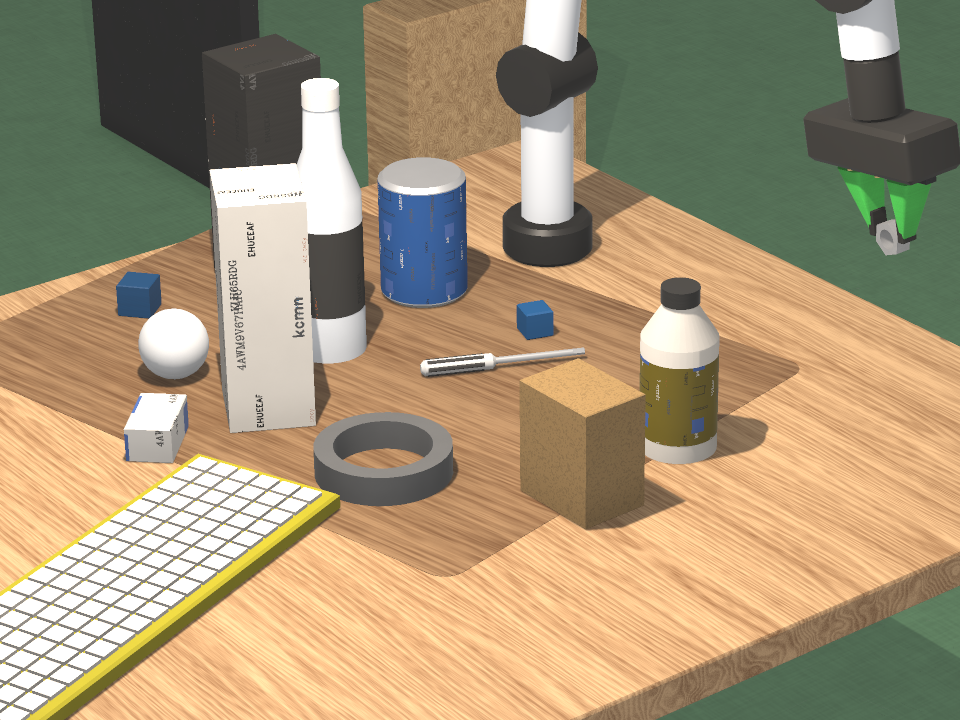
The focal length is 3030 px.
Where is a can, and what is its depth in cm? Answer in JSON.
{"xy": [422, 232], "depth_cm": 252.4}
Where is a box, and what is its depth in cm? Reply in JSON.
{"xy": [263, 297], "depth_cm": 231.3}
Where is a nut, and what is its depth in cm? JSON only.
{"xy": [889, 238], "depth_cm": 242.6}
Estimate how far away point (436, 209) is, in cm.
251.7
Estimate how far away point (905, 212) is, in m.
2.376
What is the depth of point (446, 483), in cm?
228.0
